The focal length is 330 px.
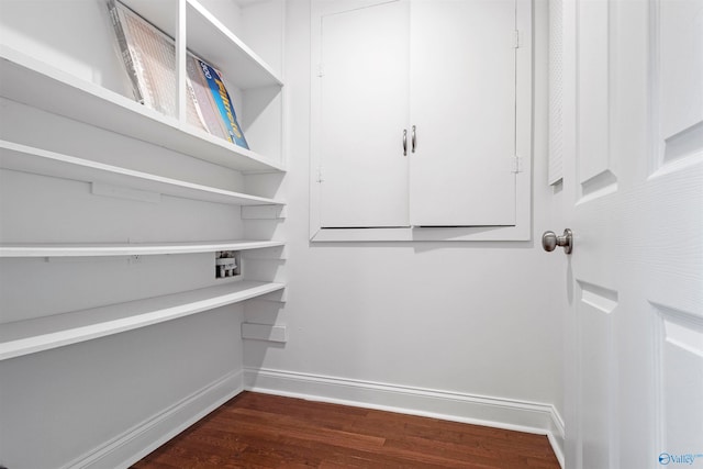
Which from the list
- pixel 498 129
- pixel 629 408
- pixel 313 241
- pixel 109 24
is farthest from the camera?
pixel 313 241

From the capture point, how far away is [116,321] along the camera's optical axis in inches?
43.1

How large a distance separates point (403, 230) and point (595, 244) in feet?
3.84

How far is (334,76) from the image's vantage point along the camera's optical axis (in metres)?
1.92

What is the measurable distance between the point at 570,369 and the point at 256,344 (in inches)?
68.3

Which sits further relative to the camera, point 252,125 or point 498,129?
point 252,125

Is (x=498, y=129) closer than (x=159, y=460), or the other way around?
(x=159, y=460)

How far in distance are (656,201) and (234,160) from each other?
1735 mm

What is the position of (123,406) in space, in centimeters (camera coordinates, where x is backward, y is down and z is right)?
(-135, 70, -93)

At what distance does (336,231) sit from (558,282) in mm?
1144

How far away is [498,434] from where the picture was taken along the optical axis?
1579mm

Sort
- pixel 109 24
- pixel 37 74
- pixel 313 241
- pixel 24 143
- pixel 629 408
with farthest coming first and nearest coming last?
pixel 313 241 → pixel 109 24 → pixel 24 143 → pixel 37 74 → pixel 629 408

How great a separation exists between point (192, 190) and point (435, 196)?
1150 millimetres

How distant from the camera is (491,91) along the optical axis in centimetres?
164

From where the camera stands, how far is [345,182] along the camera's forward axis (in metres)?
1.90

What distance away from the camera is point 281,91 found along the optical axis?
6.59 feet

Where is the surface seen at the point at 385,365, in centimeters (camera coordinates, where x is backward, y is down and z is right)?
(-183, 72, 19)

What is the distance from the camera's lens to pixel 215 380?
187 centimetres

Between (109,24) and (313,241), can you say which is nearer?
(109,24)

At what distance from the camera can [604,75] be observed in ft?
2.01

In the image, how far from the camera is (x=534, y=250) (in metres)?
1.61

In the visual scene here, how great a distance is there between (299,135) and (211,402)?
1594 millimetres

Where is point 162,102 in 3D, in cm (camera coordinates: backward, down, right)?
(-134, -53, -76)
